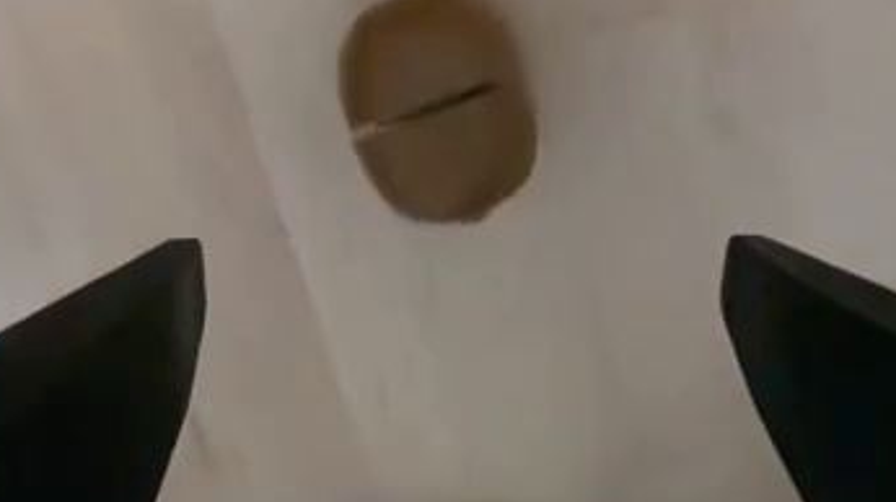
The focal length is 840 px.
From the wrist camera view, how far is the brown oval fruit seen at (438, 109) from the fingertips? Roughly is fine.
Answer:
roughly 112 millimetres
